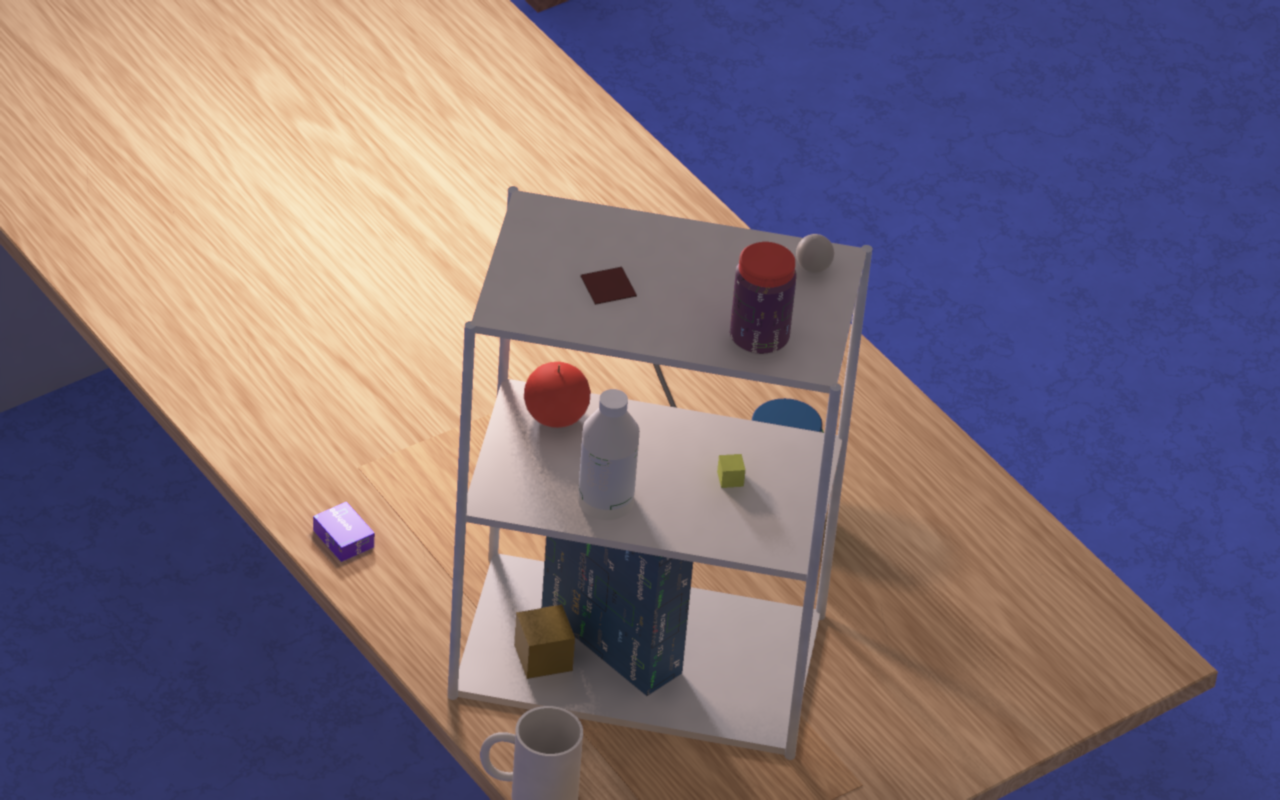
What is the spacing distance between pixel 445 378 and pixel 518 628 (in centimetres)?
46.6

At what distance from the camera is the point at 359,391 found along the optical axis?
528.9 cm

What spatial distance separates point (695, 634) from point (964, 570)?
1.109 feet

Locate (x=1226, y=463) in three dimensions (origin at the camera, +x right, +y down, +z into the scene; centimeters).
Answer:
(83.7, 9.1, 638.1)

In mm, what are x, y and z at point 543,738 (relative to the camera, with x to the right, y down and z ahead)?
(-104, 365, 4828)

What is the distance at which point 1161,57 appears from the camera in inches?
277.50

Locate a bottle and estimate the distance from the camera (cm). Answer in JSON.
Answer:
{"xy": [609, 459], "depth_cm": 469.3}

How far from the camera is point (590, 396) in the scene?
15.877 ft

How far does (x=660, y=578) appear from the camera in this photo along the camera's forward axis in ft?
15.811

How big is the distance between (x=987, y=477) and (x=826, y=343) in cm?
72.4

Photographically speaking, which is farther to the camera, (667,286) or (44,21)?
(44,21)

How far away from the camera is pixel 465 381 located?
15.115 ft

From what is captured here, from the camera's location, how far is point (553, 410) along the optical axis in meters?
4.810

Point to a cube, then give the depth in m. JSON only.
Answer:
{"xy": [731, 470], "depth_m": 4.785}

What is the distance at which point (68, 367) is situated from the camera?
20.776 feet

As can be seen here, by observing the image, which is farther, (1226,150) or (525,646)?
(1226,150)

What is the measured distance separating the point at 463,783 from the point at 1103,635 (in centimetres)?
111.1

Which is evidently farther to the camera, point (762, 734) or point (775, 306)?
point (762, 734)

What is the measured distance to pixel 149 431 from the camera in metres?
6.295
